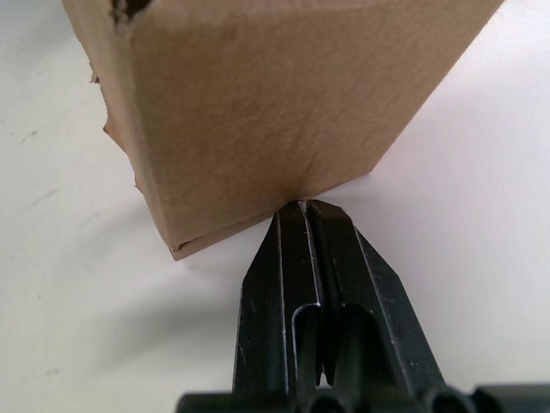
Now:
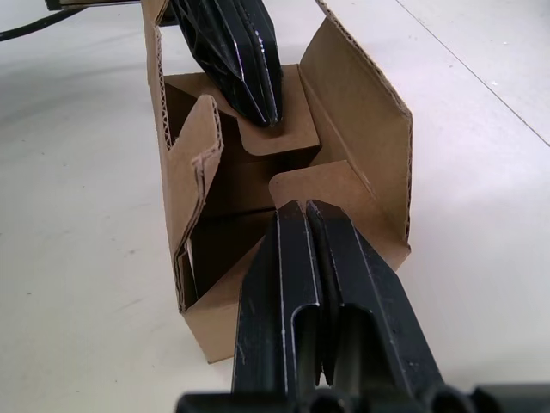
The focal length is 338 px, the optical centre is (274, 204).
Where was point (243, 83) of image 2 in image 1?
out of view
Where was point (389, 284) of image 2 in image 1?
on the gripper
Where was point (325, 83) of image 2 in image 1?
out of view
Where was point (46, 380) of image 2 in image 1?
out of view
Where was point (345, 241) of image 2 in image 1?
on the gripper
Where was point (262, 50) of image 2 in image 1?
moved
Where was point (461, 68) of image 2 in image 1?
out of view
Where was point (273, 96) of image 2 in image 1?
out of view
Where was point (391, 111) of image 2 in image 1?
moved
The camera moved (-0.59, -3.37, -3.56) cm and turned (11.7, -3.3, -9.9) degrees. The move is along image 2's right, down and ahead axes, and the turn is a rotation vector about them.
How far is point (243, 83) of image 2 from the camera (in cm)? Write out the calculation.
Same point in image 1: out of view, so can't triangulate
Depth ≈ 12.0 cm
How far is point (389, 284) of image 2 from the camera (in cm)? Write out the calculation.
Same point in image 1: it moves with the camera, so can't triangulate
Depth ≈ 6.4 cm
